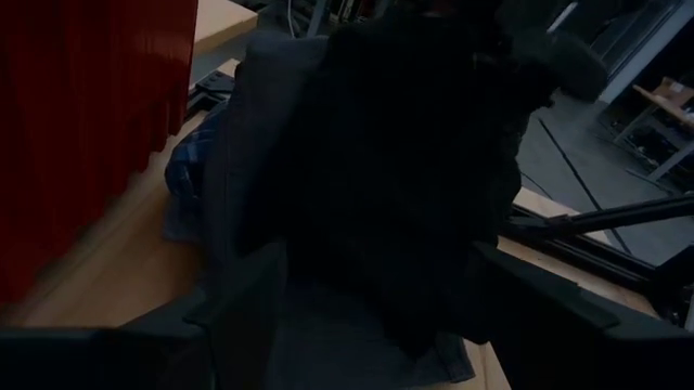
- The dark charcoal garment located at x=386, y=185 — left of the gripper or not? Write 1 for yes and 0 for no.
- 0
- Left or right: where is the grey garment located at x=336, y=353 relative to the jaws?
- left
- Forward gap along the approach axis between gripper tips and the grey garment located at x=336, y=353? Round it. Spell it out.
- ten centimetres
- In the approach direction, what's the distance between the fingertips and the dark charcoal garment located at x=386, y=185? Round it. Spell it out.
- thirteen centimetres
